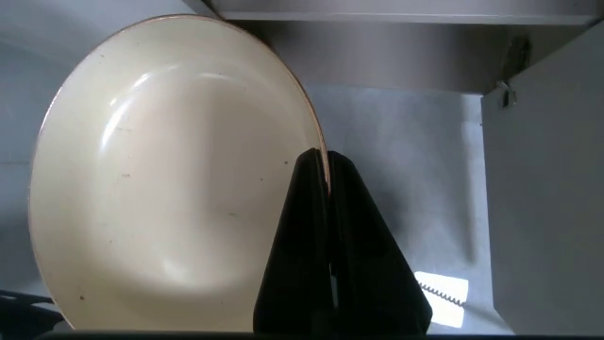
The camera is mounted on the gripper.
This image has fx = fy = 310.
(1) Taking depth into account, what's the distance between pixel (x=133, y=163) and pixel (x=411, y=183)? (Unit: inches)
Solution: 25.5 inches
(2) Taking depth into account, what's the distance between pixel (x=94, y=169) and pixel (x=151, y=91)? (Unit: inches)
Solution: 1.9 inches
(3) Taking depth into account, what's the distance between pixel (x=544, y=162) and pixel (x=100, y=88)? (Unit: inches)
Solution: 19.5 inches
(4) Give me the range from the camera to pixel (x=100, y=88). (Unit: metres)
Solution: 0.140 metres
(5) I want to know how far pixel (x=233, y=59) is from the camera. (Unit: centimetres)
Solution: 12.8 centimetres
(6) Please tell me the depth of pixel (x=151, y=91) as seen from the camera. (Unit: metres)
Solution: 0.145 metres
